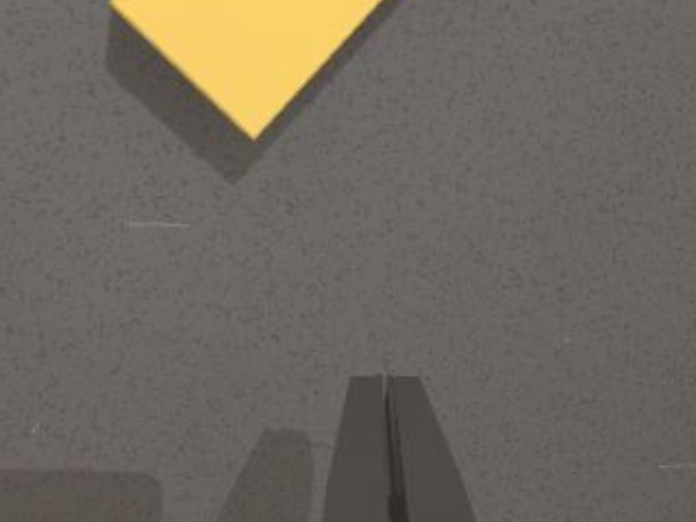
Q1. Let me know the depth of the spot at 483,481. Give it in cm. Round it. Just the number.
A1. 24

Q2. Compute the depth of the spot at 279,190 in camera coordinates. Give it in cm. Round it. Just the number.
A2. 20

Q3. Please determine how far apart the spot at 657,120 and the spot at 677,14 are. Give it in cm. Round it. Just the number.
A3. 3

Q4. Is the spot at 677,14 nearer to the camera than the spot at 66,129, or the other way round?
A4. spot at 66,129

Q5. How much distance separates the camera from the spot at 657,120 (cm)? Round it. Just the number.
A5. 22

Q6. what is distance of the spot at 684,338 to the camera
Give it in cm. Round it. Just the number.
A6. 24

